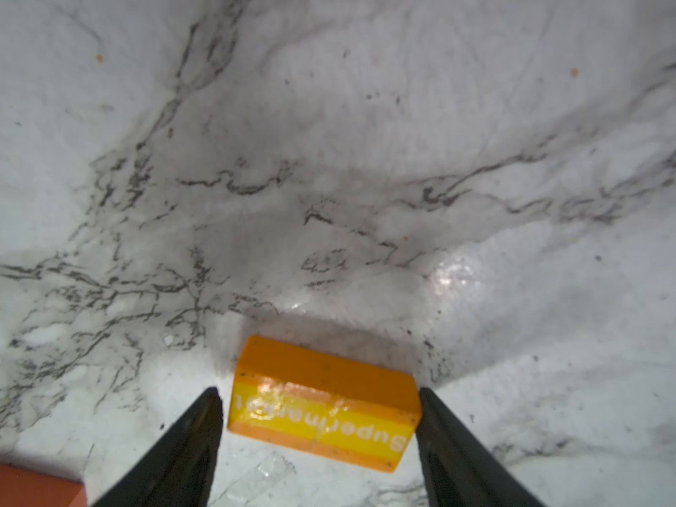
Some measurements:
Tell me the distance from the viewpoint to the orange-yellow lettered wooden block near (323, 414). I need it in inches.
About 3.4 inches
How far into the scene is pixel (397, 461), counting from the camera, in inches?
About 3.6 inches
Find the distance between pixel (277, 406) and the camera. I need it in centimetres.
About 8.5 centimetres
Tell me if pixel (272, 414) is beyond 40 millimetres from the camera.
Yes
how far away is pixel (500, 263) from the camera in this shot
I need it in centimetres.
About 8.5 centimetres
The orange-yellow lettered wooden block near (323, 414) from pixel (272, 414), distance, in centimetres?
About 1.5 centimetres
